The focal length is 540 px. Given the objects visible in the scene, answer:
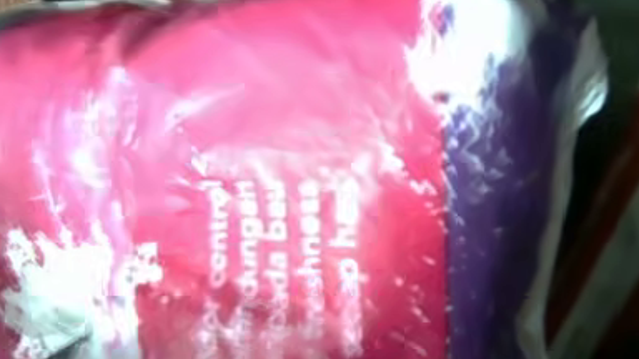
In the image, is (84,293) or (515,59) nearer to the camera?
(515,59)

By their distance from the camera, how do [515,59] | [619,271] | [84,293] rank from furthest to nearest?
[619,271] → [84,293] → [515,59]

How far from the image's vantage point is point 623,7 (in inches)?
4.72

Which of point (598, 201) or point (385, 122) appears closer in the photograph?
point (385, 122)

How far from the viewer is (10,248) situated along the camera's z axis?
0.303 ft

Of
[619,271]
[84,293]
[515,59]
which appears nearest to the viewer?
[515,59]

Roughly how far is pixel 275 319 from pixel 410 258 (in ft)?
0.064

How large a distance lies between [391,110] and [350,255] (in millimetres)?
19

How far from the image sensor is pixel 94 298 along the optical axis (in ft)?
0.274

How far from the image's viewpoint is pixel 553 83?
6.4 centimetres

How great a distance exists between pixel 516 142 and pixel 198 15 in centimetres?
4.7

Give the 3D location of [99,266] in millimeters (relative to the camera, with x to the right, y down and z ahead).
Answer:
(-33, 13, 82)

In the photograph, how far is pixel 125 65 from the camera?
3.10 inches

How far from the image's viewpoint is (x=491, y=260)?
64 millimetres

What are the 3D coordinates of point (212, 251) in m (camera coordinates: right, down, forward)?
(-0.014, 0.010, 0.072)

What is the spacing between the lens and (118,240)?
79mm

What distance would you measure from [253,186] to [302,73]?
0.016m

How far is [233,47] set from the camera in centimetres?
7.3

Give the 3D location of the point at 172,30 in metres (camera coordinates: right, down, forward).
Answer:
(-0.021, -0.021, 0.077)

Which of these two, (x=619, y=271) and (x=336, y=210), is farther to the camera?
(x=619, y=271)

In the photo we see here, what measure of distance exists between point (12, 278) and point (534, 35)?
9.0 cm

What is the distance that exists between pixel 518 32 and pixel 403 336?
0.039 m

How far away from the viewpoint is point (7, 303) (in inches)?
3.80
